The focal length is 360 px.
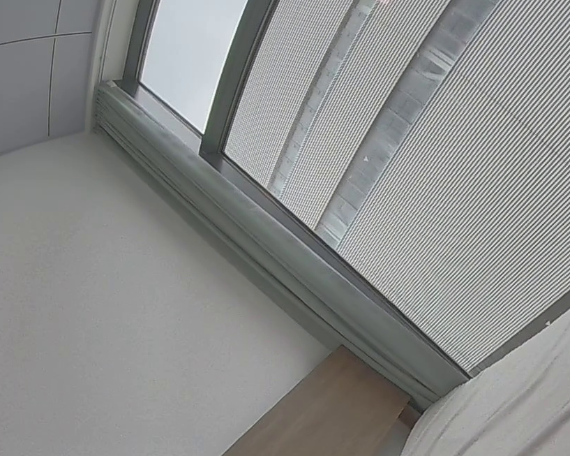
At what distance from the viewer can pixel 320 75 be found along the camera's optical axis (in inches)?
56.23

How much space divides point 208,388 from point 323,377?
443mm

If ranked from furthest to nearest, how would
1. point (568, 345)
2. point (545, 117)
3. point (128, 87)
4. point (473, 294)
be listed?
point (128, 87)
point (473, 294)
point (545, 117)
point (568, 345)

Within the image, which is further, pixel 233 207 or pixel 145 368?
pixel 233 207

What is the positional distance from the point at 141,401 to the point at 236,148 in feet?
3.938

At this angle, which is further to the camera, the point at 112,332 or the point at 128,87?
the point at 128,87

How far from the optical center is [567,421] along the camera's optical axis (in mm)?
422

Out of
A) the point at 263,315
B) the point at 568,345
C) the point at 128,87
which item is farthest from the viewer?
the point at 128,87

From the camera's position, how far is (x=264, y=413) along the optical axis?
116.2 cm

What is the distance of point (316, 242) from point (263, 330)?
0.440 meters

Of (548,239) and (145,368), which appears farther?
(145,368)

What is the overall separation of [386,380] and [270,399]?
49.7cm

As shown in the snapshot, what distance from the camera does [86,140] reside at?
2228 millimetres

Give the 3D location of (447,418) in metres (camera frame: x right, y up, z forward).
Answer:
(0.512, -0.602, 0.970)

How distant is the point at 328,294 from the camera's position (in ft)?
4.641

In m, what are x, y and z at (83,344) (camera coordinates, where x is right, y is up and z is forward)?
(-0.748, -0.364, 1.243)

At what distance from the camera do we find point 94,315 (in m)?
1.350

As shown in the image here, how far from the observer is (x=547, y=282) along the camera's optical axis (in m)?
0.968

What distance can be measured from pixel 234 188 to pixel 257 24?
0.697 m

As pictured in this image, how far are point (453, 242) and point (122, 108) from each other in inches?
70.75

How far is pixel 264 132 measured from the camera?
169.5 cm

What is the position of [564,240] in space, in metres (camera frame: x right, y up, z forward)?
(0.845, 0.014, 0.919)

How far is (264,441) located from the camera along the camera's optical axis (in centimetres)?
107.5
